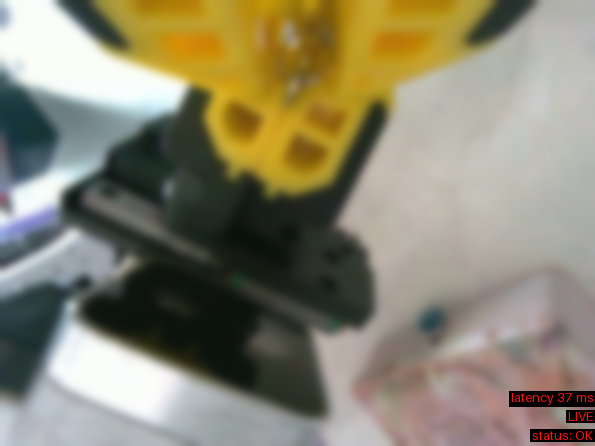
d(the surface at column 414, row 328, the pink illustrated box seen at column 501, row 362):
0.127 m.
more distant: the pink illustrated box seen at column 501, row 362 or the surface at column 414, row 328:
The surface at column 414, row 328.
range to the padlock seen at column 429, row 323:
0.372 m.
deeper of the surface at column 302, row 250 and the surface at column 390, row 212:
The surface at column 390, row 212.
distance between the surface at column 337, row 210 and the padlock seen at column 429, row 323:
0.315 m.
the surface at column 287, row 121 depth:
0.094 m.
